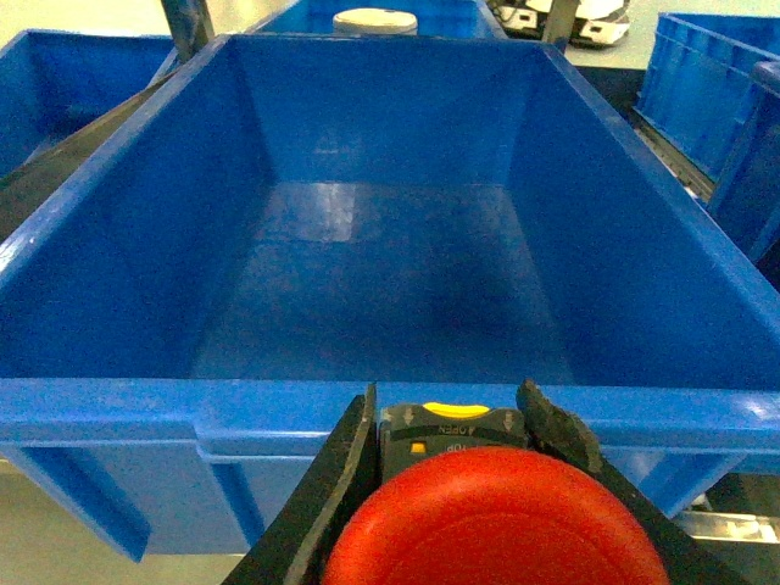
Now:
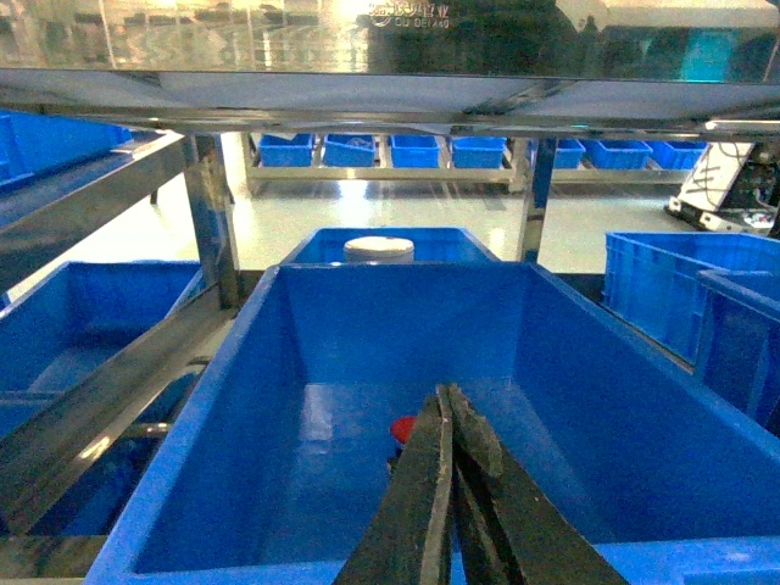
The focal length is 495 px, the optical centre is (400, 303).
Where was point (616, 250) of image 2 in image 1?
[666, 37]
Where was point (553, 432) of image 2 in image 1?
[534, 248]
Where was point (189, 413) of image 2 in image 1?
[56, 202]
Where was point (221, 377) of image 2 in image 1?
[109, 163]
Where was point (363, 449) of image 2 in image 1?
[325, 253]
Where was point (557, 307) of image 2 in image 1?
[560, 101]
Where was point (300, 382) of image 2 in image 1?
[265, 177]
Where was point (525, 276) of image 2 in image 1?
[531, 59]
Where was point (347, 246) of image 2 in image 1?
[337, 20]
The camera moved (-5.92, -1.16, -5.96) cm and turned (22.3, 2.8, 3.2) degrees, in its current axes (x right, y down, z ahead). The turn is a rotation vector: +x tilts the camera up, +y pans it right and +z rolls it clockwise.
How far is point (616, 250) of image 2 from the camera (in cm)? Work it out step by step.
Match in image 1: (666, 37)
Lens distortion: small
With the camera's turn undone = (666, 37) rotated by (-22.3, -2.8, -3.2) degrees = (599, 243)
Shift in x = 599 - 616 = -17 px
Pixels from centre = 599 - 400 = 199 px
Depth = (focal length · move right - pixels from centre · move ahead) / shift = (495 · (-5.92) - 199 · (-5.96)) / (-17) = (-2930.4 - (-1186.04)) / (-17) = -1744.36 / (-17) = 102.6 cm
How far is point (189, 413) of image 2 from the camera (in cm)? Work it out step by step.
Match in image 1: (56, 202)
Lens distortion: small
With the camera's turn undone = (56, 202) rotated by (-22.3, -2.8, -3.2) degrees = (17, 418)
Shift in x = 17 - 189 = -172 px
Pixels from centre = 17 - 400 = -383 px
Depth = (focal length · move right - pixels from centre · move ahead) / shift = (495 · (-5.92) - (-383) · (-5.96)) / (-172) = (-2930.4 - 2282.68) / (-172) = -5213.08 / (-172) = 30.3 cm
